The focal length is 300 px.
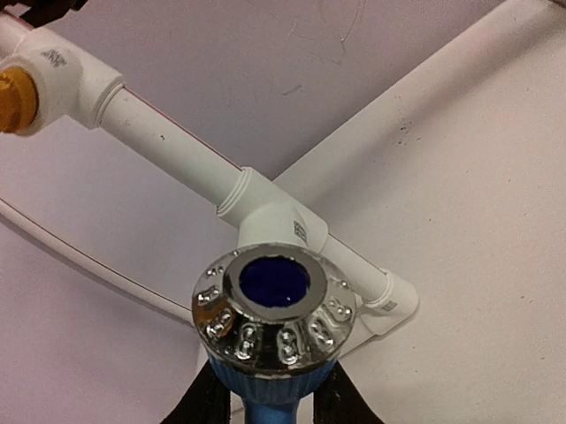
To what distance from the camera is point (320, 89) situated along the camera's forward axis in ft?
1.744

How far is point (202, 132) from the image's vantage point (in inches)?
26.72

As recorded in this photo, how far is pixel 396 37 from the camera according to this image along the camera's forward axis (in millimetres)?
417

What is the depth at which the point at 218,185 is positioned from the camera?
0.149 m

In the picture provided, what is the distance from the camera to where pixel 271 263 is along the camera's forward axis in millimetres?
67

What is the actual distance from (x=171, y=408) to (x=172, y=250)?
0.318 m

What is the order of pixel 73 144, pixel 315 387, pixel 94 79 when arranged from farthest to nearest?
pixel 73 144
pixel 94 79
pixel 315 387

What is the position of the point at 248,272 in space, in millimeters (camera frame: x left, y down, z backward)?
(6, 15, -66)

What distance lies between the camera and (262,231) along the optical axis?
0.142 m

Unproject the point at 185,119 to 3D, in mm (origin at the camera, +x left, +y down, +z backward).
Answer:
(209, -202, -658)

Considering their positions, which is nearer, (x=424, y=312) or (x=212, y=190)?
(x=212, y=190)

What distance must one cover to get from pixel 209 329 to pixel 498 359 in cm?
20.2

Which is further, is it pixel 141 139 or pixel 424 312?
pixel 424 312

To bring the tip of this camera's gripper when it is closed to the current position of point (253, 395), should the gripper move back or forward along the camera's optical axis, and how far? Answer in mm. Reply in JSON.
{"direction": "back", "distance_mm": 33}

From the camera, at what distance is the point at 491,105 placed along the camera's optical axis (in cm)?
25.8

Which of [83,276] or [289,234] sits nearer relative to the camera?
[289,234]

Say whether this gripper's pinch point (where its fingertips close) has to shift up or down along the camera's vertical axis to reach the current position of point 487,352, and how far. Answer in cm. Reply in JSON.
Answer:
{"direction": "down", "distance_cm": 4.9}

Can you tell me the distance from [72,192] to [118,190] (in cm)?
9.9

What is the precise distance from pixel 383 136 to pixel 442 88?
0.372 feet

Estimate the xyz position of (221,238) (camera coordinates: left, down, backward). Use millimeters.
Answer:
(123, 72, -677)

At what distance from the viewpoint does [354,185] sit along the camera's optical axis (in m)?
0.414

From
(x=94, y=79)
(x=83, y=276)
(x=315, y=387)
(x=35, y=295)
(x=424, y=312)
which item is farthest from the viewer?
(x=83, y=276)

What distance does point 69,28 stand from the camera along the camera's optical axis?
0.494 m

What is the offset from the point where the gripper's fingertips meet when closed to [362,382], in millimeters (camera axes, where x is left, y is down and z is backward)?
(-77, 105, -137)

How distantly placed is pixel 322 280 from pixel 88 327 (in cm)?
53.9

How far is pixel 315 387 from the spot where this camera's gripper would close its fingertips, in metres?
0.033

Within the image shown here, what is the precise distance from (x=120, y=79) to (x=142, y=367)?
0.513 metres
